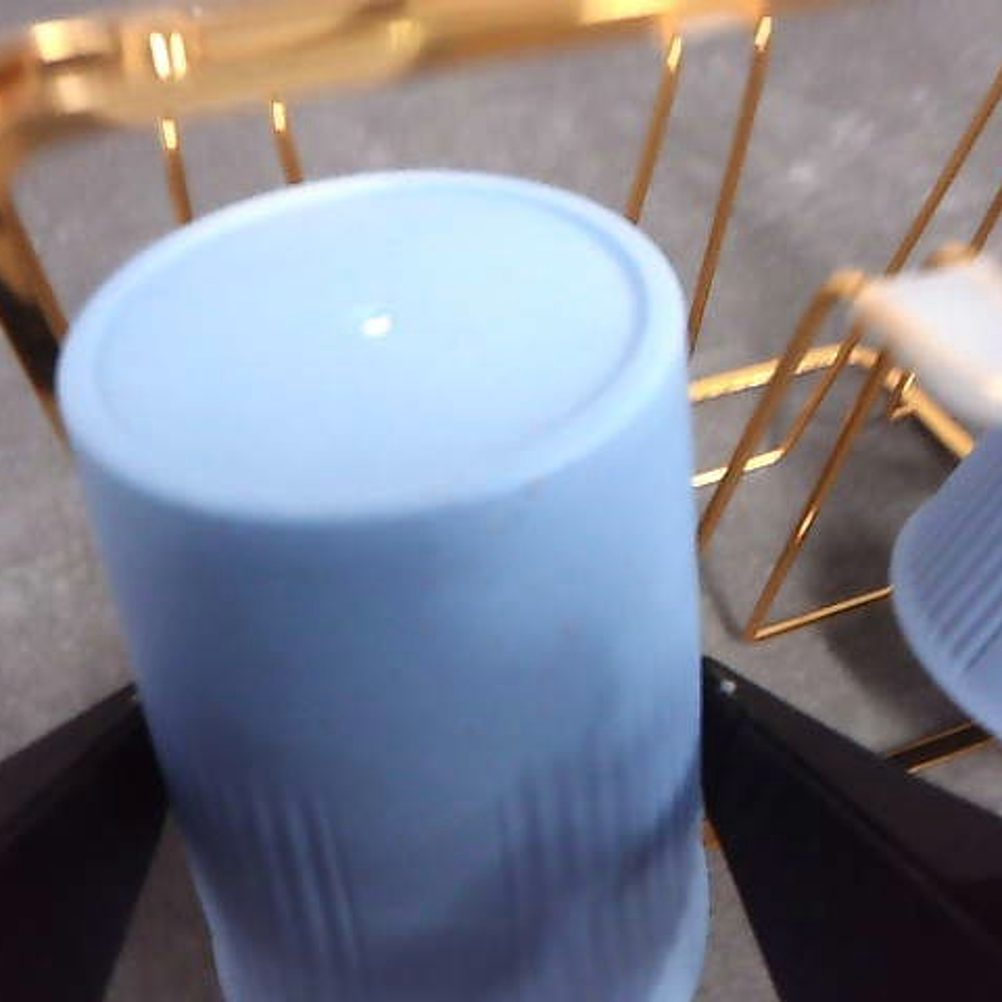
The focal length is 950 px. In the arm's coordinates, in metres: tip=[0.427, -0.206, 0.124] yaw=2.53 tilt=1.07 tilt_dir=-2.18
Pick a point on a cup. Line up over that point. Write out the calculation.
Cup: pixel (389, 564)
Where the gripper would land: (434, 693)
Error right in the image ≈ -0.003 m
Error up in the image ≈ -0.023 m (measured parallel to the ground, though from here the point appears above the landing spot)
Image right, in the arm's axes = (cos(yaw), sin(yaw)) = (cos(2.53), sin(2.53)) = (-0.819, 0.574)
Image up, in the arm's axes = (-sin(yaw), cos(yaw)) = (-0.574, -0.819)
Move = error right × image right + error up × image up = -0.003 × (-0.819, 0.574) + (-0.023) × (-0.574, -0.819) = (0.016, 0.017) m
Target = tip + move = (0.427, -0.206) + (0.016, 0.017) = (0.443, -0.189) m
Length of the move = √(0.016² + 0.017²) = 0.023 m
Lined up before moving (within 0.02 m)? 0.023 ≥ 0.02, so no
